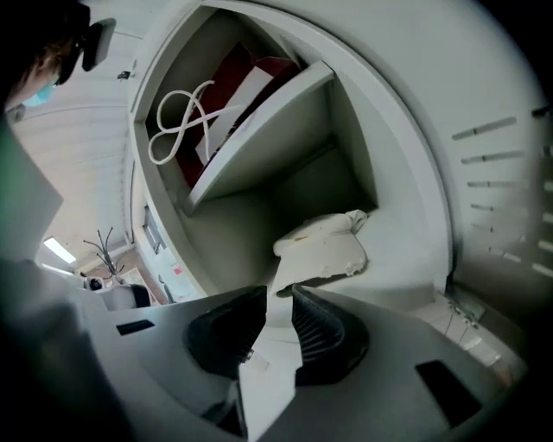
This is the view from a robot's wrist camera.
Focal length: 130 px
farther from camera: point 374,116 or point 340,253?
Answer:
Point 340,253 is the farther one.
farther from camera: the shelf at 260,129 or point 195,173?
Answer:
Point 195,173 is the farther one.
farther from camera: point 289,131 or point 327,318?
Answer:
Point 289,131 is the farther one.
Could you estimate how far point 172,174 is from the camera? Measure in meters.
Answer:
About 0.185 meters from the camera.
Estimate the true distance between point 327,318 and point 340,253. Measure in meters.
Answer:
They're about 0.104 meters apart.
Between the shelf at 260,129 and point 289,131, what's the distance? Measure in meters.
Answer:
Approximately 0.062 meters.
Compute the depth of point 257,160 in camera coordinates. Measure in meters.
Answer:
0.192 meters, roughly.
